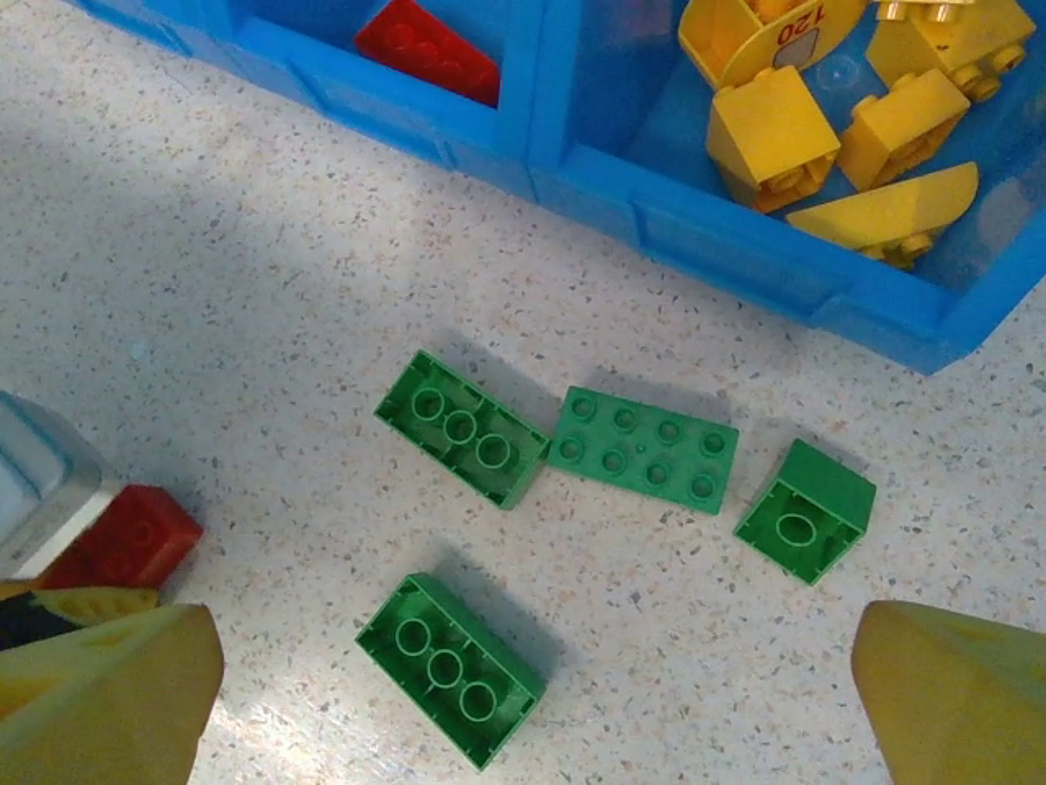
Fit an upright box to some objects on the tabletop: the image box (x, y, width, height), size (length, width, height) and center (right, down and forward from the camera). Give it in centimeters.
green toy brick: [734, 440, 142, 145]; [4.0, 3.2, 3.2]; [9.7, 4.1, 21.8] cm
green toy brick: [356, 574, 188, 196]; [6.4, 3.7, 2.3]; [-2.5, 9.8, 23.3] cm
green toy brick: [374, 352, 175, 158]; [6.7, 3.2, 2.3]; [-2.1, 1.6, 25.2] cm

